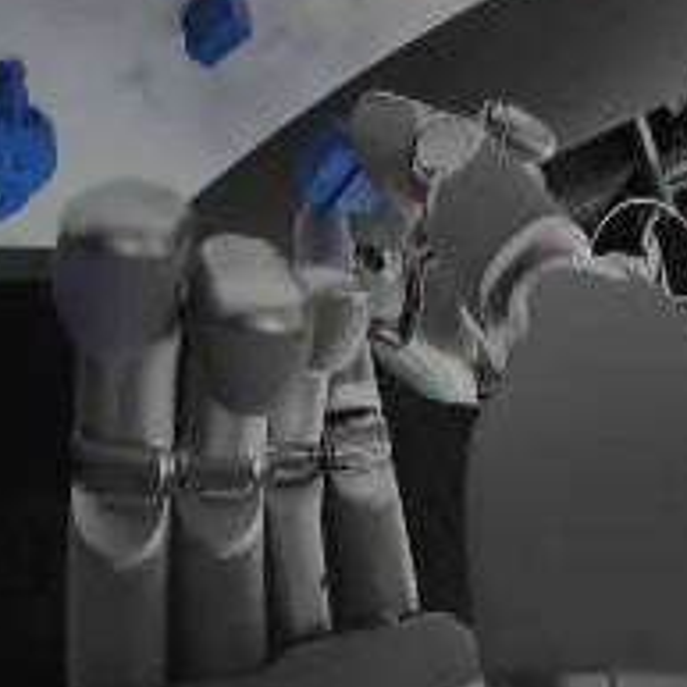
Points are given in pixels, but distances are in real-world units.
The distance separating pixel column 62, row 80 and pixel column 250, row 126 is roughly 117 mm.
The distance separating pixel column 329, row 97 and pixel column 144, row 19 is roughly 131 mm.
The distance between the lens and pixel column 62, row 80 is 163 mm.
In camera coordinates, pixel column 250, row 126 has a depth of 262 mm.
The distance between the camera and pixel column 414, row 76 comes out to 277 mm.
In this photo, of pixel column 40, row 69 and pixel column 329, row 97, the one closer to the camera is pixel column 40, row 69.
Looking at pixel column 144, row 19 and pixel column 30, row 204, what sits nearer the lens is pixel column 144, row 19.
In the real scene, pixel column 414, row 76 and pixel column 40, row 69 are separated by 207 mm, point to point.
